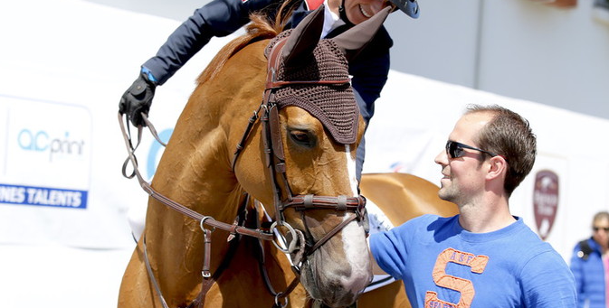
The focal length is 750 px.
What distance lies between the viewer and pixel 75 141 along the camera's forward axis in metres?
4.60

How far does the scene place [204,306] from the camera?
2.82 meters

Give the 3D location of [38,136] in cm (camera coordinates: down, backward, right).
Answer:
(-10, -445, -158)

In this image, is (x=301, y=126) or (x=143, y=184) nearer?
(x=301, y=126)

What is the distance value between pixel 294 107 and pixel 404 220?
1.91 meters

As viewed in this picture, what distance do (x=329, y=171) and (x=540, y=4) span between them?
26.0 ft

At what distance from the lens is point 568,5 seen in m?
9.71

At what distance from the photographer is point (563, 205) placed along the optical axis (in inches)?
315

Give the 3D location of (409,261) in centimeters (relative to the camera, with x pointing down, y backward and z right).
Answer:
(37, -257, 36)

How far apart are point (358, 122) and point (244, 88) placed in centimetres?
45

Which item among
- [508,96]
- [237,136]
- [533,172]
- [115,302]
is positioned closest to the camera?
[237,136]

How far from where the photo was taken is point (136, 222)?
3320 millimetres

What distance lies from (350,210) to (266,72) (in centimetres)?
60

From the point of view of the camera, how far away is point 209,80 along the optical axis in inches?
112

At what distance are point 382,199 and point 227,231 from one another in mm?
1554

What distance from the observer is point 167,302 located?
9.46ft

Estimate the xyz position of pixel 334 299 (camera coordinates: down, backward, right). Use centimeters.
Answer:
(45, -233, 9)

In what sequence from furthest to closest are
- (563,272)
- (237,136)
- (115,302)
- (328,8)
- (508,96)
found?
(508,96) > (115,302) > (328,8) > (237,136) > (563,272)

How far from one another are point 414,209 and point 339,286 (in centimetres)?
203

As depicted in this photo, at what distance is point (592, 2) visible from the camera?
33.7ft

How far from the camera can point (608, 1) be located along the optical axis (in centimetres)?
1054

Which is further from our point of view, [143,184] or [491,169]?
[143,184]

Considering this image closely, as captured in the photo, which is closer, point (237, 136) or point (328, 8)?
point (237, 136)
